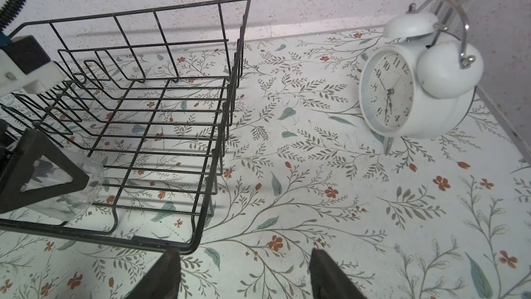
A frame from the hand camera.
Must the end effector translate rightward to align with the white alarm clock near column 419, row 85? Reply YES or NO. YES.
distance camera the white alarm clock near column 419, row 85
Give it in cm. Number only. 21.1
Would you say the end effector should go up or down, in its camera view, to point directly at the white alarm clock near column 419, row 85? up
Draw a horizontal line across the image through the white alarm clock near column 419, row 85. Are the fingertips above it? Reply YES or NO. NO.
